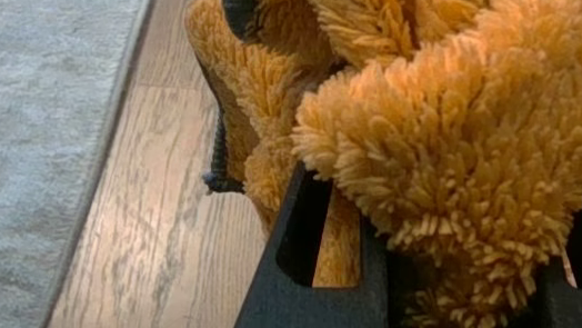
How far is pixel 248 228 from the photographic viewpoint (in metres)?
0.795

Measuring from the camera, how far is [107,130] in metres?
0.853

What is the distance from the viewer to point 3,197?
0.815 m

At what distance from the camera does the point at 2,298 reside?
76.1cm

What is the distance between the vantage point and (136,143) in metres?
0.846

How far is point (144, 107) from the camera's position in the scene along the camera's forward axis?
86.9cm

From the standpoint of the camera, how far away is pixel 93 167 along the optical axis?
2.724 feet

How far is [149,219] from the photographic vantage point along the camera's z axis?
804 mm

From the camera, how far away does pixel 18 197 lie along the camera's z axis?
815 mm
